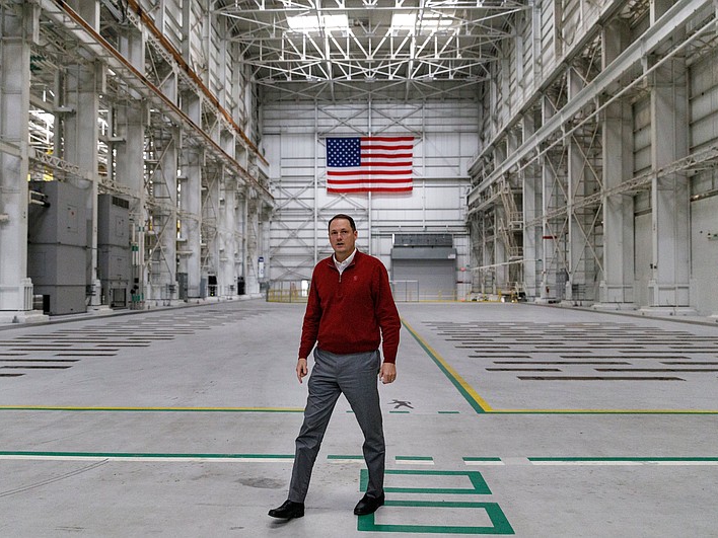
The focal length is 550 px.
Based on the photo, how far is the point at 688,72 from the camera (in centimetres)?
2181

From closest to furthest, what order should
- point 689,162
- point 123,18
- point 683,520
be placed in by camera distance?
1. point 683,520
2. point 689,162
3. point 123,18

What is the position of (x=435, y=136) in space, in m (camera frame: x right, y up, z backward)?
(7.26, 12.60, -52.37)

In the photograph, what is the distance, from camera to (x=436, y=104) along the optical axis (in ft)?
171

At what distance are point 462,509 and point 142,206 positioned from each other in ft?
85.0

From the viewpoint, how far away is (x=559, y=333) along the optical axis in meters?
14.7

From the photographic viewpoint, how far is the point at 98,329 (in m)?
15.6

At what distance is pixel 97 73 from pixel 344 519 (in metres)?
23.3

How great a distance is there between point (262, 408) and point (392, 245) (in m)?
45.9

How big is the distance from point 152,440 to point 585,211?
92.5 feet

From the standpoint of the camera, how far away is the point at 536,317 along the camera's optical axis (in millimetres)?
21239

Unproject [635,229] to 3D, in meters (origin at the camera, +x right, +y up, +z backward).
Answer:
(13.05, 1.87, -26.16)

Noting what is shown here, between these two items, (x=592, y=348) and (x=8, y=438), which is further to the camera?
(x=592, y=348)

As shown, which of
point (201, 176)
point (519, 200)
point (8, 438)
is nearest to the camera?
point (8, 438)

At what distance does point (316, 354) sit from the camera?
11.3 ft

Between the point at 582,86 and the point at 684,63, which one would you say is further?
the point at 582,86

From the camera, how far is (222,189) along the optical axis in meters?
39.5

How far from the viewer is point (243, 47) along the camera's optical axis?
45.8 meters

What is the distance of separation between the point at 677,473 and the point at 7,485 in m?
4.54

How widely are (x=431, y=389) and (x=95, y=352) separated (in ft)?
23.1

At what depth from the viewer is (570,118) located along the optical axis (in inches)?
1085

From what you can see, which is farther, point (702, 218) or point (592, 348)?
point (702, 218)

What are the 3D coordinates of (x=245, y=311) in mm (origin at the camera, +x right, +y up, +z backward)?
(-5295, -1994, -25790)
